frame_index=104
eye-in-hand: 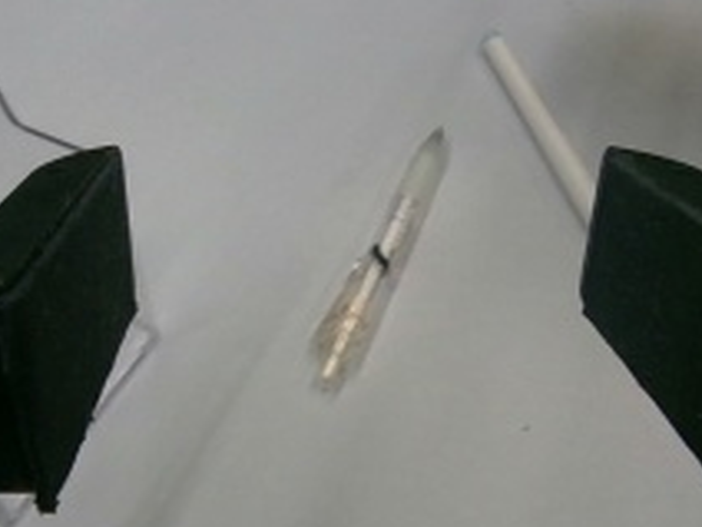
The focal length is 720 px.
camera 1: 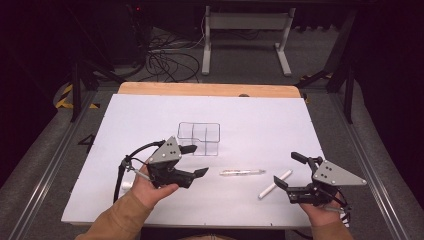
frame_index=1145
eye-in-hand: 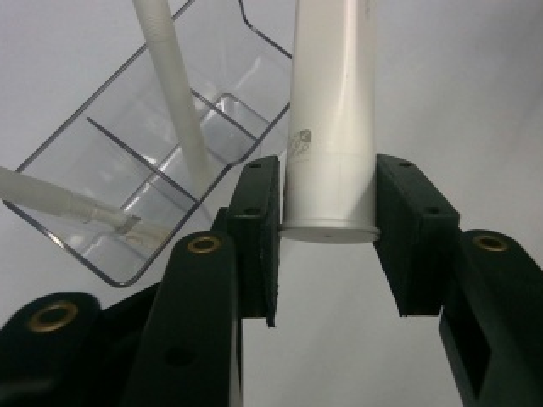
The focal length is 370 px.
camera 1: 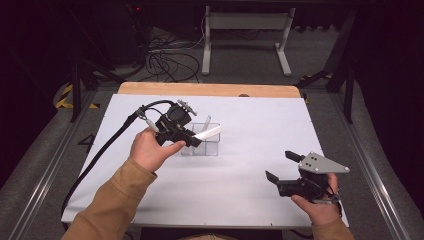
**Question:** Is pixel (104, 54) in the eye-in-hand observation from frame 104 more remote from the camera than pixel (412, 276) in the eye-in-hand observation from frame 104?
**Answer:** Yes

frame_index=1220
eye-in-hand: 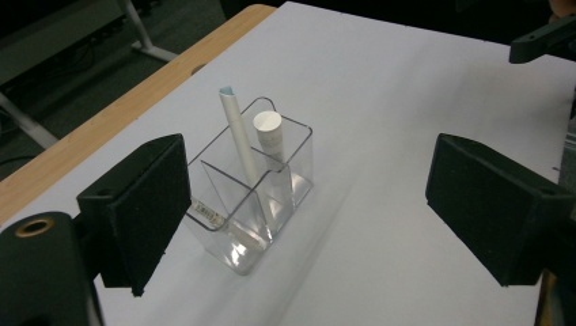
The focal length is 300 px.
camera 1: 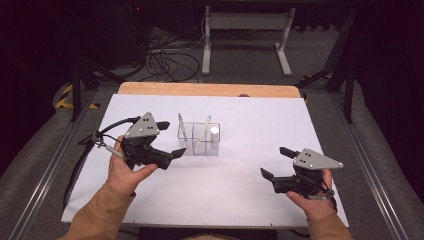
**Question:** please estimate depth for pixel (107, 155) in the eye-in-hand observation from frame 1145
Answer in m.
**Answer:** 0.185 m

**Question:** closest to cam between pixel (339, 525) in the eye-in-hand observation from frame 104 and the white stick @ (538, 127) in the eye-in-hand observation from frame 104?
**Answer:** Pixel (339, 525) in the eye-in-hand observation from frame 104

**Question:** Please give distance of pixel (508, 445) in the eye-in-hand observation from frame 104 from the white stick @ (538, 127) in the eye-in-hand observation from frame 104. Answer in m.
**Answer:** 0.162 m

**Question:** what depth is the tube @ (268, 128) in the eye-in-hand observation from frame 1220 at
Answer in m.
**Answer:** 0.272 m

